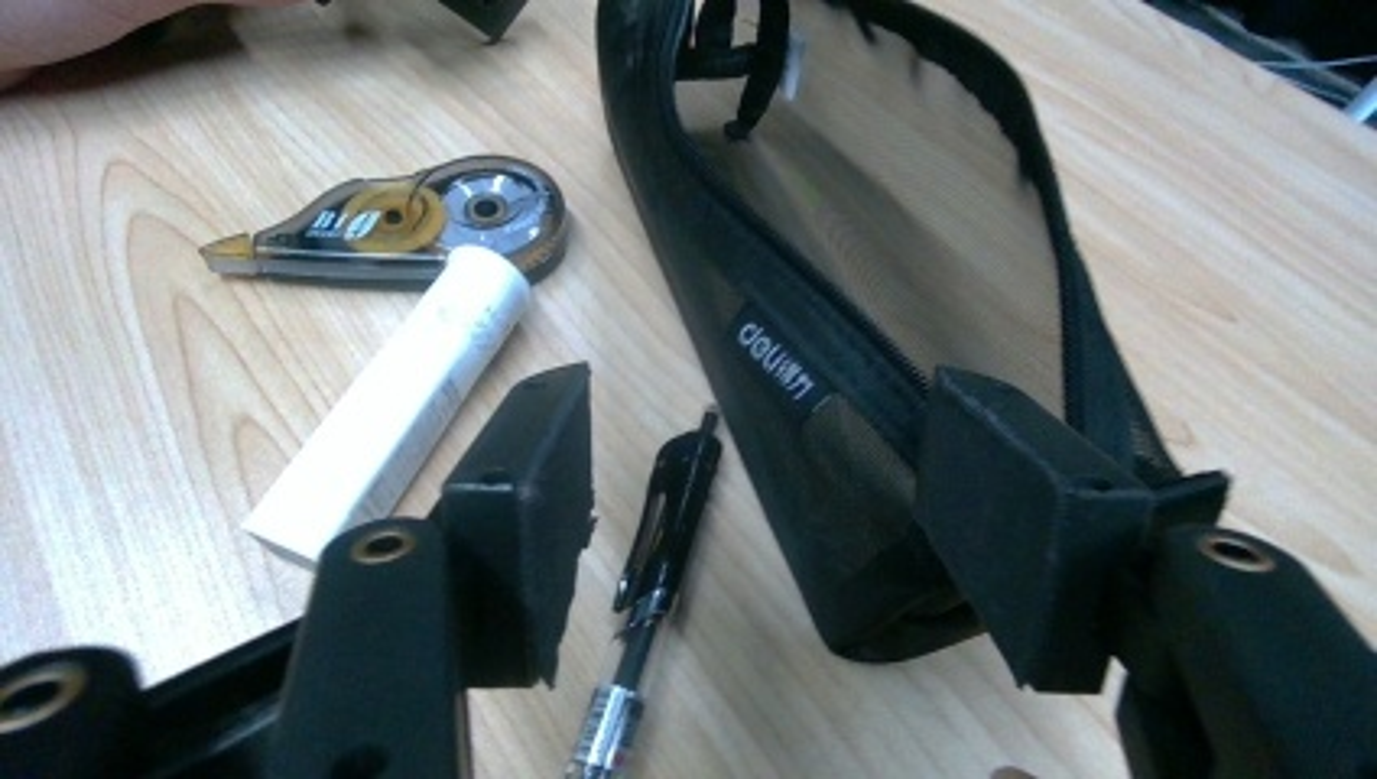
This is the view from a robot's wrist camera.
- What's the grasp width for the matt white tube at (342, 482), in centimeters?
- Something like 2.3 cm.
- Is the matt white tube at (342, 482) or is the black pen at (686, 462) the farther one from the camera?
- The black pen, by depth.
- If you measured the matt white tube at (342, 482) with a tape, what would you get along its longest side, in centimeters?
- 8.9 cm, roughly.
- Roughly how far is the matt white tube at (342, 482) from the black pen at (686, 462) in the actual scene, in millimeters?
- Looks like 82 mm.
